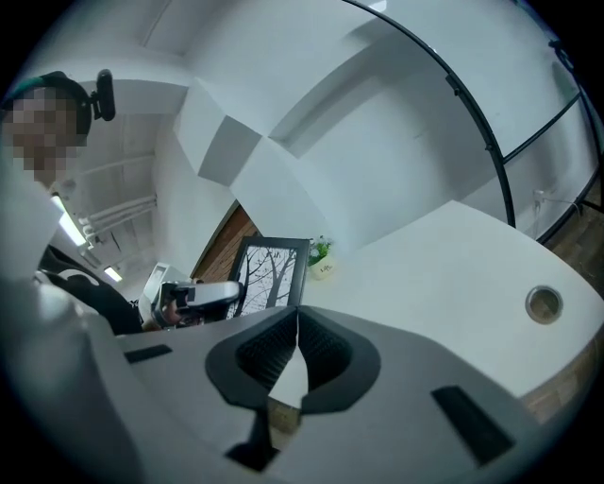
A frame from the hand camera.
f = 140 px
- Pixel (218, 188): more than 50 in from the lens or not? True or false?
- false
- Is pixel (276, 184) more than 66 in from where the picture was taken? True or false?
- false
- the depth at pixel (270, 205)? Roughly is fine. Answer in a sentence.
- Measured from the camera, pixel (270, 205) is 30 in away.
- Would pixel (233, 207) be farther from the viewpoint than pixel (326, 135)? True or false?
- true
